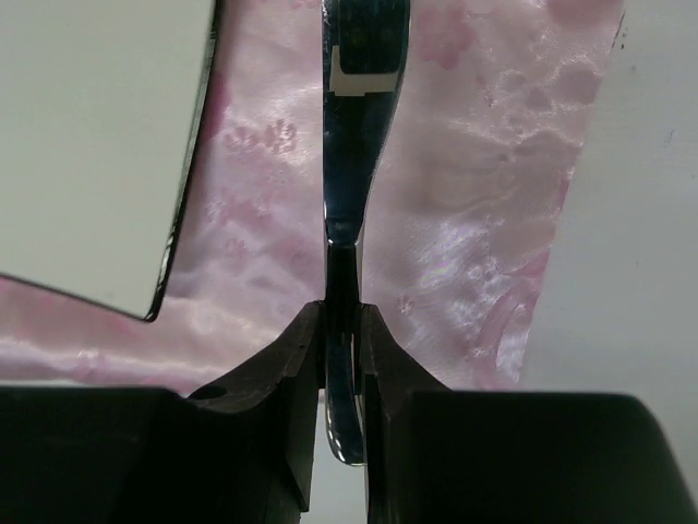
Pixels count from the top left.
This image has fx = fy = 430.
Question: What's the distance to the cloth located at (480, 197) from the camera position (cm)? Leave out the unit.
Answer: 19.5

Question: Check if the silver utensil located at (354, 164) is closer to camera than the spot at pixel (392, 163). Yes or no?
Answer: yes

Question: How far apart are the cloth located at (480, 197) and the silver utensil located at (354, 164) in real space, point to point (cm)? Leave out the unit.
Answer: 9.3

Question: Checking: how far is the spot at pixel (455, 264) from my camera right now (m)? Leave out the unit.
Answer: 0.206

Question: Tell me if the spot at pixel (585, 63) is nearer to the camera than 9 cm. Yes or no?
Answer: no

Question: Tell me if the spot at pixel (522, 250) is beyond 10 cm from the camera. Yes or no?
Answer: yes

